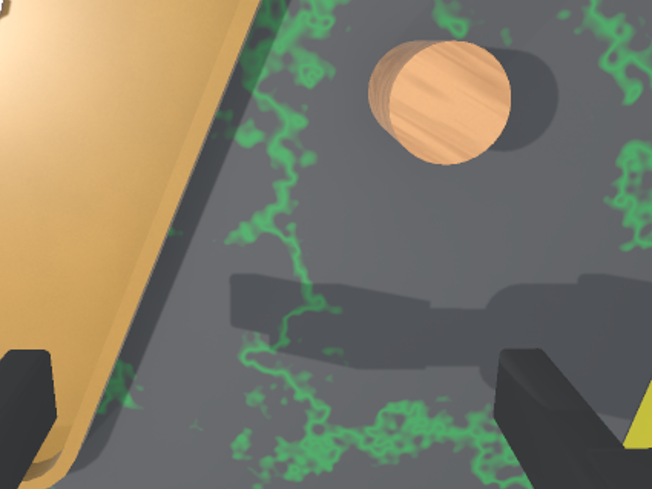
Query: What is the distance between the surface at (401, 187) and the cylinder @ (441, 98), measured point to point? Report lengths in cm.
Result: Straight line: 5.1 cm.
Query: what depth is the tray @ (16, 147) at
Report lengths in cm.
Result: The camera is 19.6 cm from the tray @ (16, 147).
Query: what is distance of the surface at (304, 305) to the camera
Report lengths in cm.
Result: Roughly 21.7 cm from the viewpoint.
